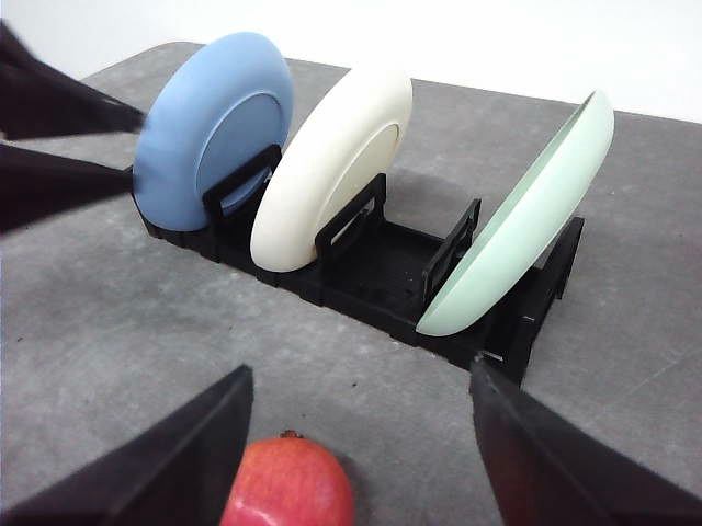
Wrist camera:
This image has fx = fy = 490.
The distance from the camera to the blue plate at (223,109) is 15.5 in.
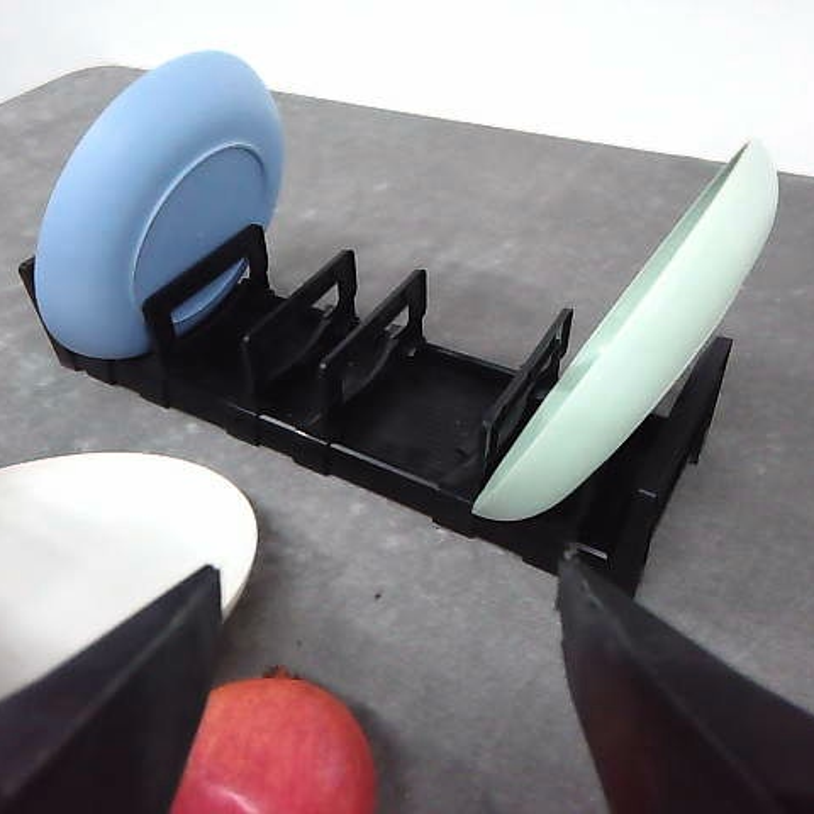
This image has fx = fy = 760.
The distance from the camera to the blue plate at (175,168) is 15.5 in.
